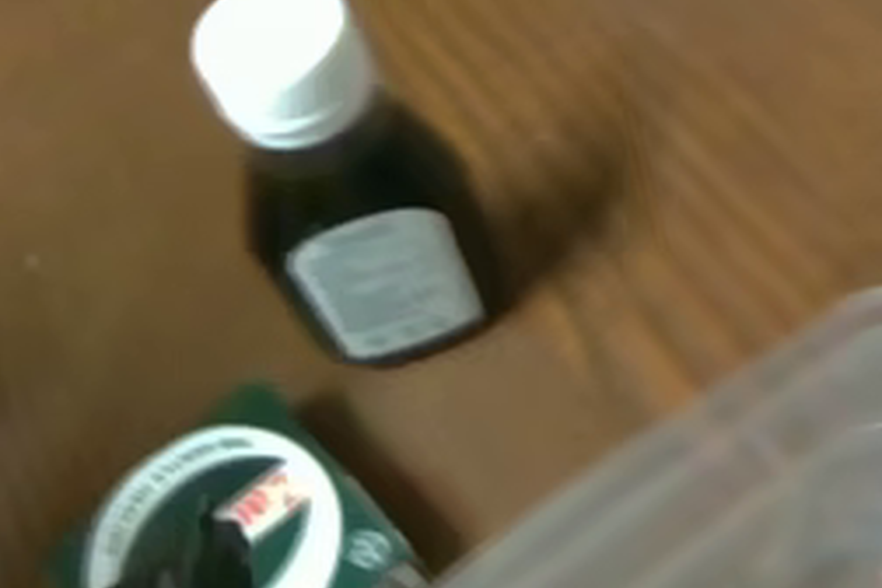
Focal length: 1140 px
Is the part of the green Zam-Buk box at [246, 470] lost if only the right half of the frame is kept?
yes
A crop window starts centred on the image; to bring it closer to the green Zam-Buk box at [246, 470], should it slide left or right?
left
